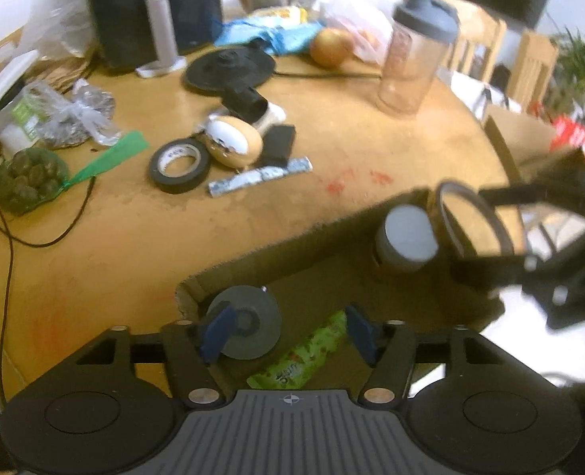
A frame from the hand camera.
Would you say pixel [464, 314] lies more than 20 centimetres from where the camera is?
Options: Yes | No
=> Yes
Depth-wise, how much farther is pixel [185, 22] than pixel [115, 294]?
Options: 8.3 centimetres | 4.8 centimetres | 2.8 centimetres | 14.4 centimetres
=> 14.4 centimetres
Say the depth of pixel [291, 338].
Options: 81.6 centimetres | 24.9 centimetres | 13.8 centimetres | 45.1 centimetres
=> 24.9 centimetres
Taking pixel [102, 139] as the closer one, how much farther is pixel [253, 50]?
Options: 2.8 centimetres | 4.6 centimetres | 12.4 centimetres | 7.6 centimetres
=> 12.4 centimetres
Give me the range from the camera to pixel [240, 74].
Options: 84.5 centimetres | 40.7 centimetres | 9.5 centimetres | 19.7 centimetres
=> 40.7 centimetres
